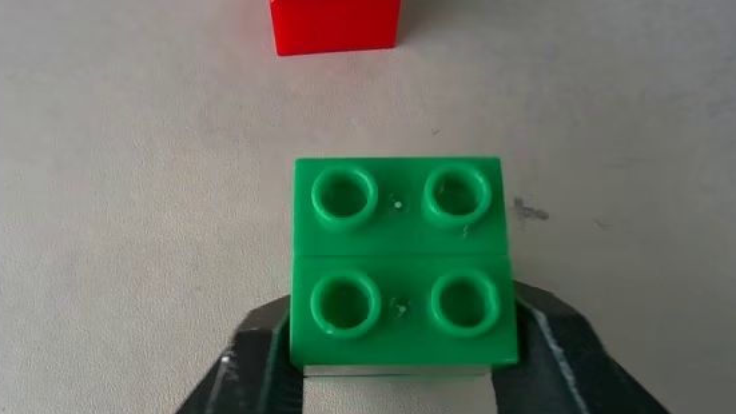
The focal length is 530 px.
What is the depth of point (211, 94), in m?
0.136
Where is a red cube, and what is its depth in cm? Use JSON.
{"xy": [330, 2], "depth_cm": 12.6}
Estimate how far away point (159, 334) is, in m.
0.117
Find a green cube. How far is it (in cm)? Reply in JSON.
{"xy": [400, 257], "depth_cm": 8.3}
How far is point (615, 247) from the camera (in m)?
0.119
